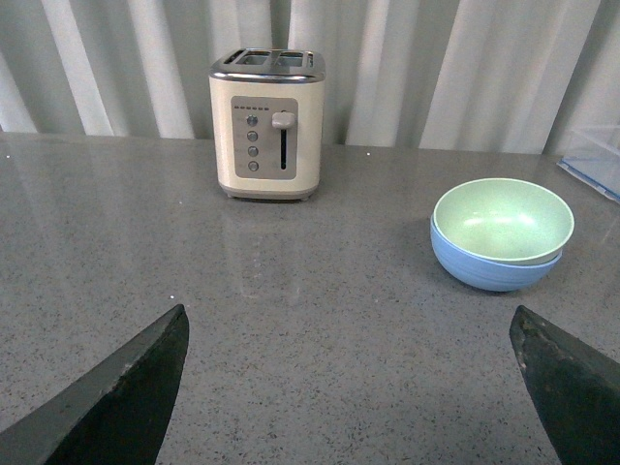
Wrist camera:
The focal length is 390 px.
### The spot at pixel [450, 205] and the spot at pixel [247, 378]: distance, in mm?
296 mm

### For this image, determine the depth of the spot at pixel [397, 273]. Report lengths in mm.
431 mm

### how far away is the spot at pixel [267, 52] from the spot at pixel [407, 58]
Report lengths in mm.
250 mm

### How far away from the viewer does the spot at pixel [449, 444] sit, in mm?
266 mm

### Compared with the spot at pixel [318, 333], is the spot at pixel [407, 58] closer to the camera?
Nope

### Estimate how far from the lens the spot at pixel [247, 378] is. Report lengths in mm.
306 mm

